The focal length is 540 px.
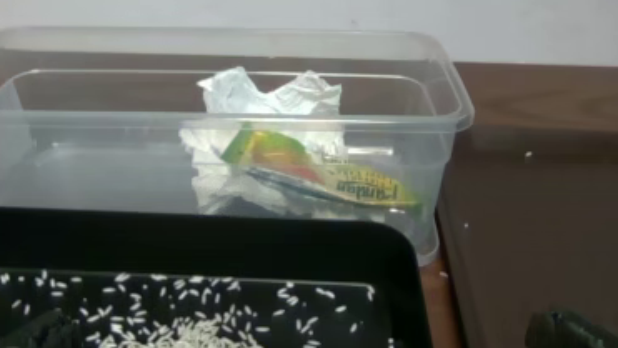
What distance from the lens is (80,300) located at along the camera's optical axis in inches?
12.21

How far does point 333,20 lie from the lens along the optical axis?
589 mm

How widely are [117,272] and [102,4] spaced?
0.373 meters

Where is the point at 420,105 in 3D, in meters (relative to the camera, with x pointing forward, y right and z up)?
(0.386, 0.080, 0.049)

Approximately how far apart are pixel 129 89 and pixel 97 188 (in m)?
0.123

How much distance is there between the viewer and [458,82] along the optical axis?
0.319 meters

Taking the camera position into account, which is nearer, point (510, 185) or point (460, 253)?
point (460, 253)

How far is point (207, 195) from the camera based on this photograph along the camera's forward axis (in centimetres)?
31.8

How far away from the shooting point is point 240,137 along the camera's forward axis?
28.9 centimetres

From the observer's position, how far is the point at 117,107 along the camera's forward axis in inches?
16.66

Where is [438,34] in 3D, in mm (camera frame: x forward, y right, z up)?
(595, 144, 156)

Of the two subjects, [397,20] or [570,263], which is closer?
[570,263]

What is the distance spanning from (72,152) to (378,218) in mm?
181

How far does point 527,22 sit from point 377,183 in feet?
1.242

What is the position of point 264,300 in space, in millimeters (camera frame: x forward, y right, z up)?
(314, -26, -72)

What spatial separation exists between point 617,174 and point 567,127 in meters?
0.078

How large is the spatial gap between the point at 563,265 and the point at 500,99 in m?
0.239

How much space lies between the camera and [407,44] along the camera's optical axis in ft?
1.258

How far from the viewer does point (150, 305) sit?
30.9cm

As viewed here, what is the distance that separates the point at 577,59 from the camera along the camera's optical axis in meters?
0.607

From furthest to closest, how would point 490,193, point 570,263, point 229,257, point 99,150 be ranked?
point 490,193, point 570,263, point 229,257, point 99,150

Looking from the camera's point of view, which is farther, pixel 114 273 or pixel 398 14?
pixel 398 14

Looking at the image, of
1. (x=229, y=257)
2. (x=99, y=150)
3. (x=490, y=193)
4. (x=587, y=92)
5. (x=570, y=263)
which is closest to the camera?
(x=99, y=150)
